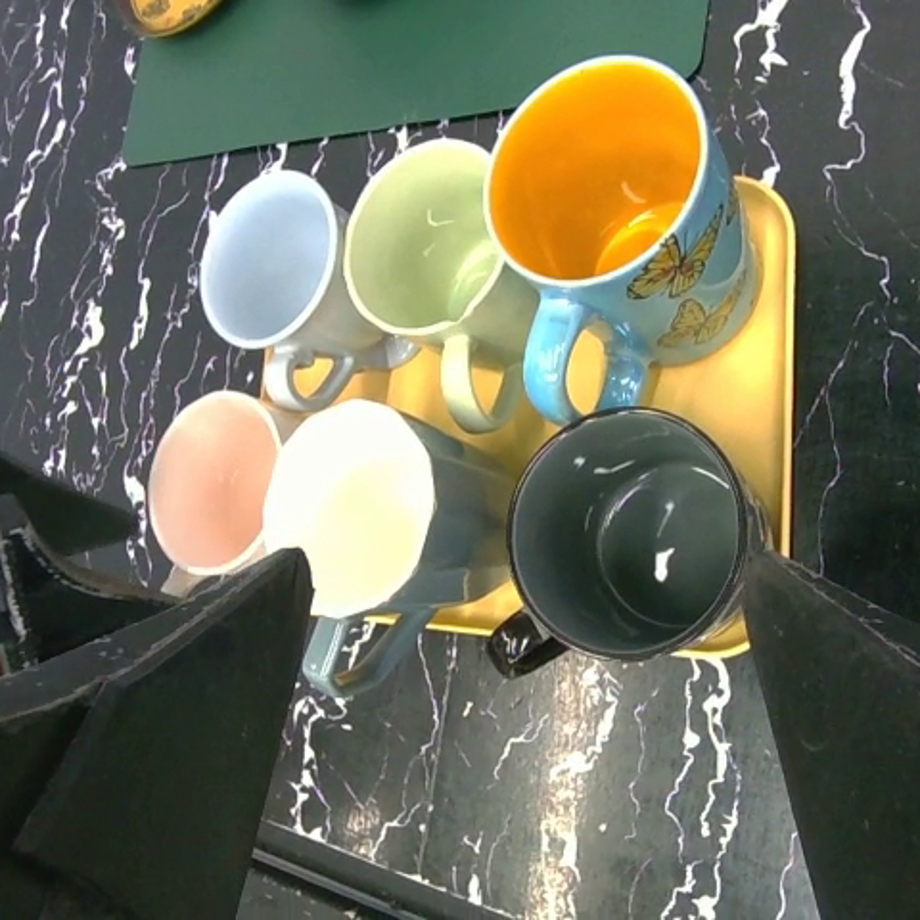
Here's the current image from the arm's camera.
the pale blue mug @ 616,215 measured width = 8.7 cm
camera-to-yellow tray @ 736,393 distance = 34.2 cm
